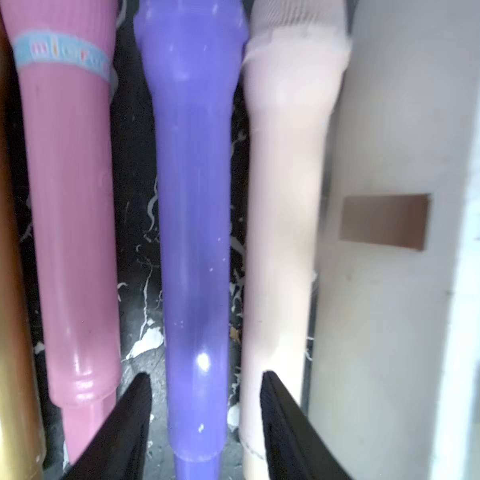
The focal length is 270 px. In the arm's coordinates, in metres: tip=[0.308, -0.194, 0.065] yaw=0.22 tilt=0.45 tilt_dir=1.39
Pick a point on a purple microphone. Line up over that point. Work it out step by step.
Purple microphone: pixel (190, 207)
Where the gripper would land: (197, 350)
Offset right in the image ≈ -0.003 m
Offset up in the image ≈ 0.061 m
Image right, in the arm's axes = (cos(yaw), sin(yaw)) = (cos(0.22), sin(0.22)) = (0.976, 0.218)
Image up, in the arm's axes = (-sin(yaw), cos(yaw)) = (-0.218, 0.976)
Move = offset right × image right + offset up × image up = -0.003 × (0.976, 0.218) + 0.061 × (-0.218, 0.976) = (-0.016, 0.059) m
New position = tip + move = (0.308, -0.194) + (-0.016, 0.059) = (0.292, -0.135) m
Distance to move = √((-0.016)² + 0.059²) = 0.061 m
Lined up to begin with (within 0.02 m)? 0.061 ≥ 0.02, so no
